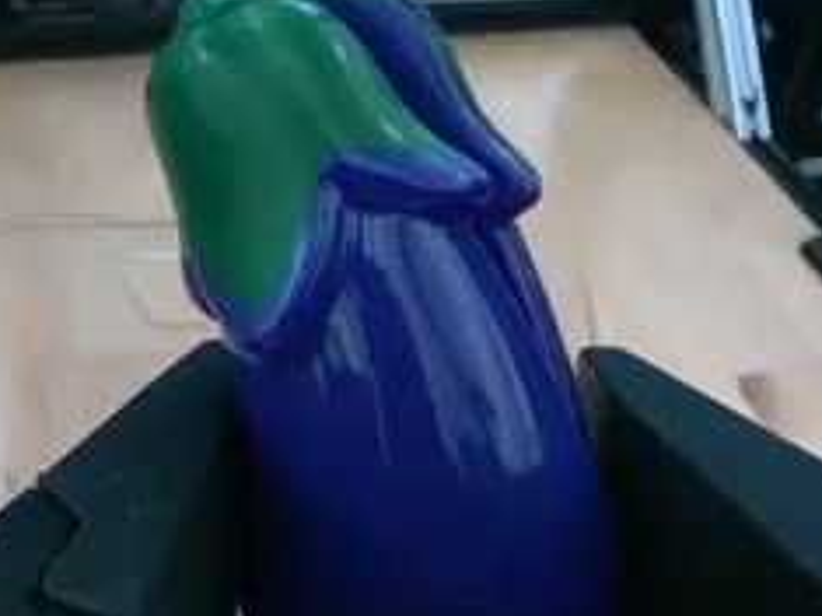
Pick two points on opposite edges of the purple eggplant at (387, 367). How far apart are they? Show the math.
Real size ≈ 2.6 cm
Opposite edges: (243, 395), (559, 334)
Size in the image = √((559 − 243)² + (395 − 334)²) = 322 px
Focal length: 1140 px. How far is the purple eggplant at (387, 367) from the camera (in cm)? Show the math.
Distance from the camera = focal length × real size ÷ size in the image = 1140 × 2.6 ÷ 322 = 9.2 cm
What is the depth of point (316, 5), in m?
0.098
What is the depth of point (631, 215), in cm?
49.4
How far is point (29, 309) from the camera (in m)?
0.412
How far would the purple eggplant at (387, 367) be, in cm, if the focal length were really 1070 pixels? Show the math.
Distance from the camera = focal length × real size ÷ size in the image = 1070 × 2.6 ÷ 322 = 8.6 cm
